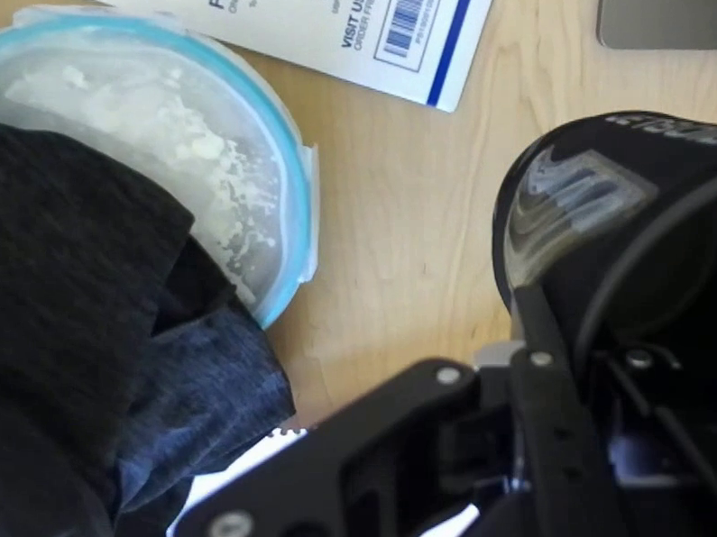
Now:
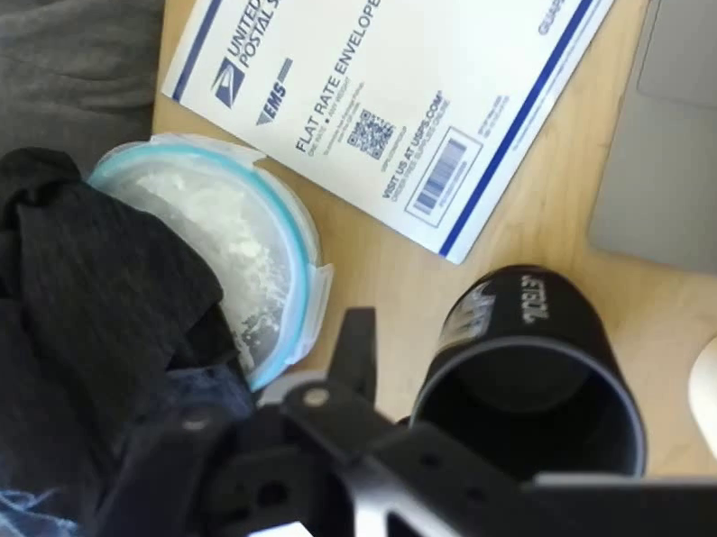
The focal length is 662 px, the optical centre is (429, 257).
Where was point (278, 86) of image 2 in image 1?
out of view
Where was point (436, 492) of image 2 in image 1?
on the gripper
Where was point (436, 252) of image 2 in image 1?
[424, 103]
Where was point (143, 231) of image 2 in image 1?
[52, 155]
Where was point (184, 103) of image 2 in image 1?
out of view
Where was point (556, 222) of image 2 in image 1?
[558, 31]
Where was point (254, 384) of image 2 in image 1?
[265, 320]
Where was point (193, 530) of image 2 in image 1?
on the gripper
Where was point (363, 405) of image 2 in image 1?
on the gripper
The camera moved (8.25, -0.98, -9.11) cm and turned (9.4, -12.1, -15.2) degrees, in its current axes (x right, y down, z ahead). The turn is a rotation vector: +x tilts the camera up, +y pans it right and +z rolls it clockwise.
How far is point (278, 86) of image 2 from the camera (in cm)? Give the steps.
Match in image 1: out of view, so can't triangulate
Depth by eye ~ 44.3 cm
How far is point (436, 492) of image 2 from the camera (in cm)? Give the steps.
Match in image 1: it moves with the camera, so can't triangulate
Depth by eye ~ 8.5 cm
